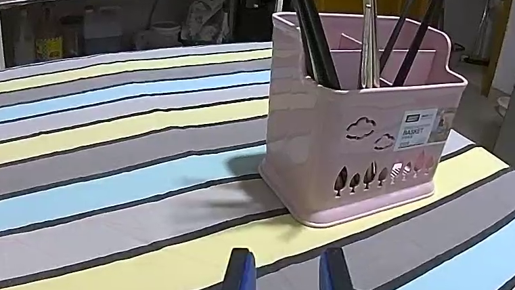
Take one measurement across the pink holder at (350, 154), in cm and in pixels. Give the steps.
Real size ≈ 15.4 cm
Edge pixels: (268, 115), (449, 131)
Size in pixels = √((449 − 268)² + (131 − 115)²) = 182 px
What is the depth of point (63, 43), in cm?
141.0
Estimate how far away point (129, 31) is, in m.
1.583
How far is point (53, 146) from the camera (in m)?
0.365
